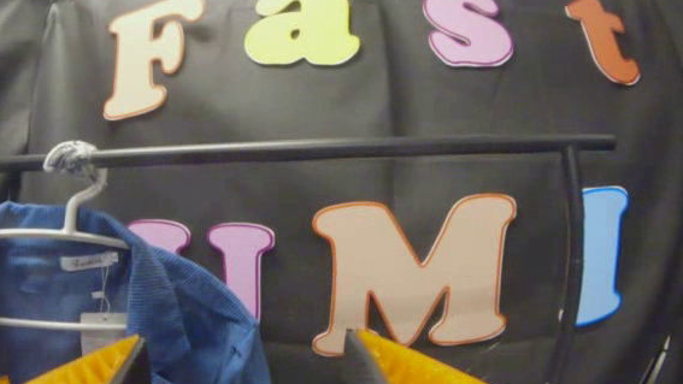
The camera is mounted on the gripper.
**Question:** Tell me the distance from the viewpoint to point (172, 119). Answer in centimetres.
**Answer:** 74.4

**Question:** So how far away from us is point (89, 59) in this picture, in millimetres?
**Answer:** 790

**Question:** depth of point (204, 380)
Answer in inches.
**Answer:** 13.6

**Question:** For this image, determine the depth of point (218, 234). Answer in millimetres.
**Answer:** 693

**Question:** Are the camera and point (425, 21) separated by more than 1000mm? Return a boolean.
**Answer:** false

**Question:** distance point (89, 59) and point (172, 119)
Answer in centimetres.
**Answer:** 36.5

